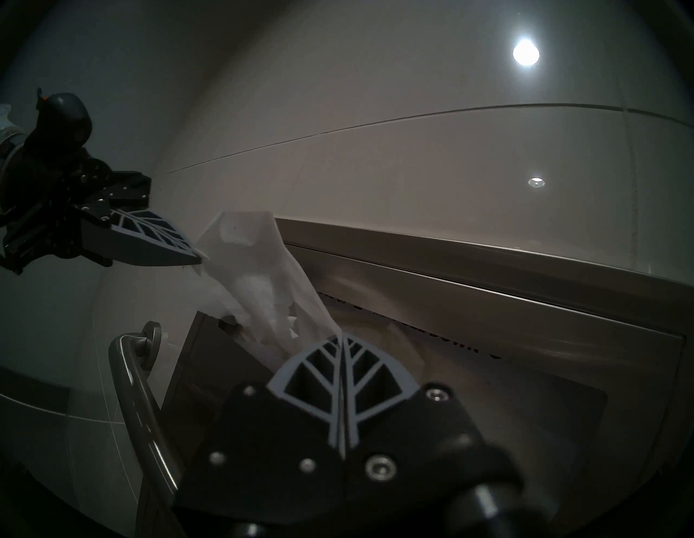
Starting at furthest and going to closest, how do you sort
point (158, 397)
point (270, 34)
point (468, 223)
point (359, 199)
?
point (270, 34), point (158, 397), point (359, 199), point (468, 223)

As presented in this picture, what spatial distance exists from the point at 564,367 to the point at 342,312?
14.3 centimetres

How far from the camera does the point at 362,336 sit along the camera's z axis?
0.613 ft

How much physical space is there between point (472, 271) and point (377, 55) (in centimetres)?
32.1

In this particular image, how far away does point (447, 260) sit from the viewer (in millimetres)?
162

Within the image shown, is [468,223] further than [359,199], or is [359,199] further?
[359,199]

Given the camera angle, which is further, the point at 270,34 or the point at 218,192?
the point at 270,34

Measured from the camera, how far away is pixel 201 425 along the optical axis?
248 millimetres

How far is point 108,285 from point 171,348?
74.7 cm

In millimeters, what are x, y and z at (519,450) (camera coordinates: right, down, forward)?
(88, 92, 111)

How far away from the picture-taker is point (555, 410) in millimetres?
107

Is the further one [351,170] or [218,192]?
[218,192]

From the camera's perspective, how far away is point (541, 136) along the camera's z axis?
156 millimetres

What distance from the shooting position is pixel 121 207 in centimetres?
16.9

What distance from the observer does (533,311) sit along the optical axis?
124 millimetres

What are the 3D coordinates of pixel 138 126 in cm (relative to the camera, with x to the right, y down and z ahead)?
(-85.5, -58.7, 94.6)

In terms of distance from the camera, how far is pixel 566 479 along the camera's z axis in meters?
0.09

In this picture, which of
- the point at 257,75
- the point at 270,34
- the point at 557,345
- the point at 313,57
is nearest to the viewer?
the point at 557,345

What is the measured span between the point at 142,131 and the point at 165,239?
1.21 meters

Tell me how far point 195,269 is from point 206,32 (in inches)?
56.37

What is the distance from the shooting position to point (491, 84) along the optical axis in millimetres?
193

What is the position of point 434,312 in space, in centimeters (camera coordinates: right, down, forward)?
(5.5, 2.7, 15.5)

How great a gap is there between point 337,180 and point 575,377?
240mm
